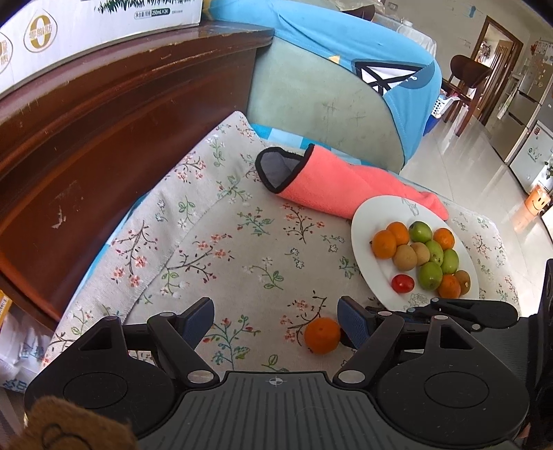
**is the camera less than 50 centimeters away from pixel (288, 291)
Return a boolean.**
True

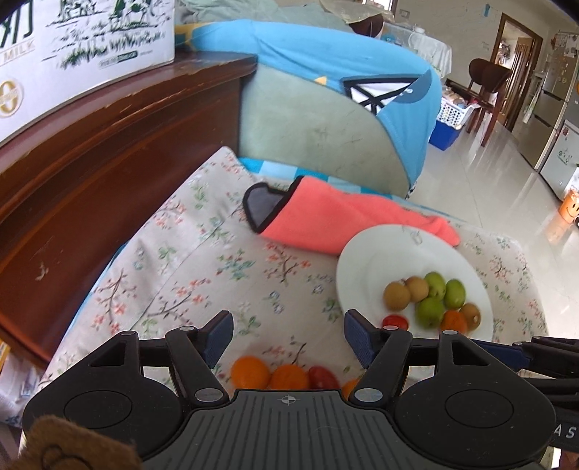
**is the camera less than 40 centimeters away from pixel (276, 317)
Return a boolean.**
True

